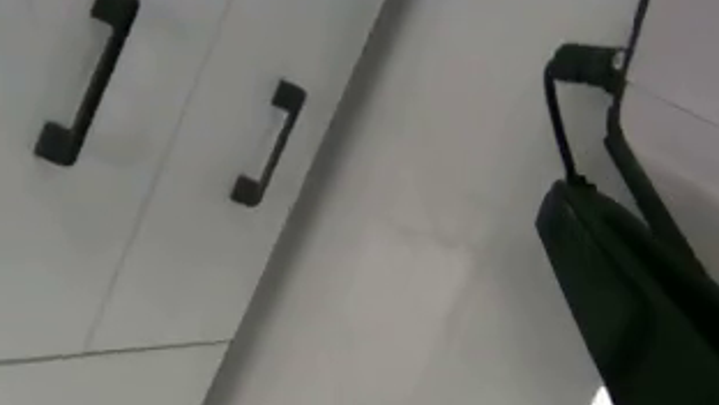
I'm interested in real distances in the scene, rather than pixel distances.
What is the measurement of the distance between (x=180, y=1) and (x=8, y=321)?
19.8 centimetres

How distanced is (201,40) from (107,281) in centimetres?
15.4

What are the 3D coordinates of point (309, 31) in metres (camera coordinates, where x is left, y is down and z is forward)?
(0.034, -0.111, 0.501)

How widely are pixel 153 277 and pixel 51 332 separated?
0.284 feet

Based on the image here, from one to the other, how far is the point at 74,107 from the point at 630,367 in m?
0.32

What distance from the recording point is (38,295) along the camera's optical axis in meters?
0.39

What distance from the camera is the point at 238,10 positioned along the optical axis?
0.44 meters

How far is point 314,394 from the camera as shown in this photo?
0.74 m

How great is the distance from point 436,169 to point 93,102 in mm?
413

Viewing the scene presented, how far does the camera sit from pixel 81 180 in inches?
15.30

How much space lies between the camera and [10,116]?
33.6cm

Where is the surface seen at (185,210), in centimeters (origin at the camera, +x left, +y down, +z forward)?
(11.4, 0.5, 48.2)

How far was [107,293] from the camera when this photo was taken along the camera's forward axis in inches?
17.28

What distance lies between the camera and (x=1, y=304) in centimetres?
37.1

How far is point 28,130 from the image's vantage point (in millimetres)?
348

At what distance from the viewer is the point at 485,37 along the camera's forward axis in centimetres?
73.1

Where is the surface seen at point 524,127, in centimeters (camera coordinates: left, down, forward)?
(-14.0, -6.4, 70.5)
